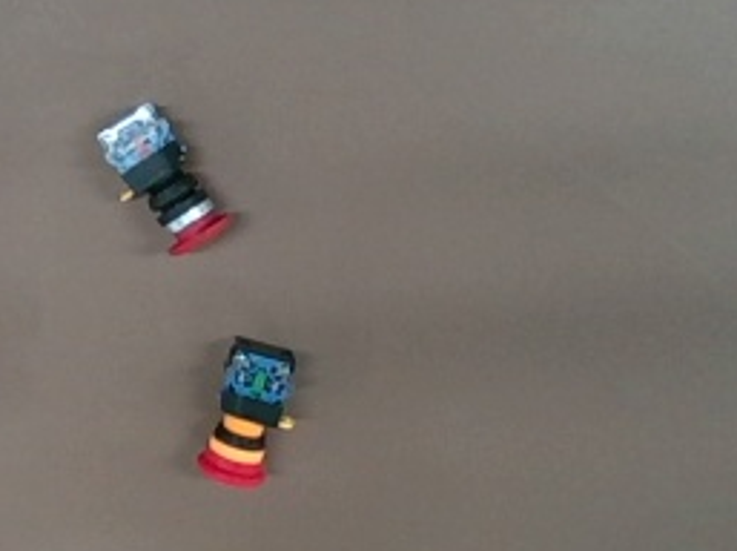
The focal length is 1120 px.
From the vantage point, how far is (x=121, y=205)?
23.16 inches

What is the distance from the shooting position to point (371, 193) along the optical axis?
60.9 centimetres

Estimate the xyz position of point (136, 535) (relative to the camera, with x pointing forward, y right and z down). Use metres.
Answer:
(0.629, -0.134, 0.150)

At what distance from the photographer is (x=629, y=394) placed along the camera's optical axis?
25.86 inches

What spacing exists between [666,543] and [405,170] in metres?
0.267

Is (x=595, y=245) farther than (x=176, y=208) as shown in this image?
Yes

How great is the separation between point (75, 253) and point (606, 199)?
0.947 ft

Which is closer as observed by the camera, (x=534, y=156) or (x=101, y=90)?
(x=101, y=90)

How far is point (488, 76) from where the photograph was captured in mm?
606

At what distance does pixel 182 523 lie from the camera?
0.632m

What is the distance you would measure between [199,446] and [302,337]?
85 millimetres

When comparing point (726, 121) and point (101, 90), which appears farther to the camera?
point (726, 121)

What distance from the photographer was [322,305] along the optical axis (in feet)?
2.026

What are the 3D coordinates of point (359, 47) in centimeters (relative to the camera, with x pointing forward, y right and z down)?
(59.2, -0.6, -12.0)

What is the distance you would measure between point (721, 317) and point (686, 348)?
0.025 metres

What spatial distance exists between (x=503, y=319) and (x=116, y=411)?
22.1 cm

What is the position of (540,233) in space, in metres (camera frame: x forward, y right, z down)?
(0.629, 0.090, -0.023)

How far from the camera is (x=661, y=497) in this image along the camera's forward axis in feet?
2.208

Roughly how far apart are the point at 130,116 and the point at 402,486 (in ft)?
0.857

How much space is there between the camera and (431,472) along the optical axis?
0.648 metres

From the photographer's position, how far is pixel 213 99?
1.918 feet
